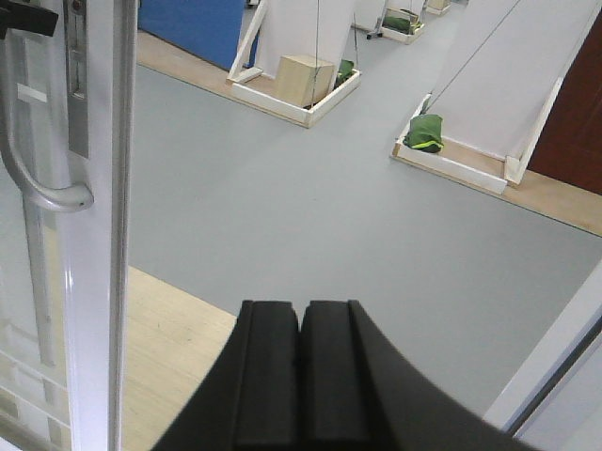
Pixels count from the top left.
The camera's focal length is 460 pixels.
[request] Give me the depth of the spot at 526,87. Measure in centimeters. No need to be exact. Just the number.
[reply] 278
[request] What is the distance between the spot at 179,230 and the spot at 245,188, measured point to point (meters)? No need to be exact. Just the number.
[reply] 0.43
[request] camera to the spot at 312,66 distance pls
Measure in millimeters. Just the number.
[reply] 2691
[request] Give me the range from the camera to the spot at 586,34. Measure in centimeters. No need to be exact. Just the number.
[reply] 255
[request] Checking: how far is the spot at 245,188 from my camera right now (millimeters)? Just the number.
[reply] 2060
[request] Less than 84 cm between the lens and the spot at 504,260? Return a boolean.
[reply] False
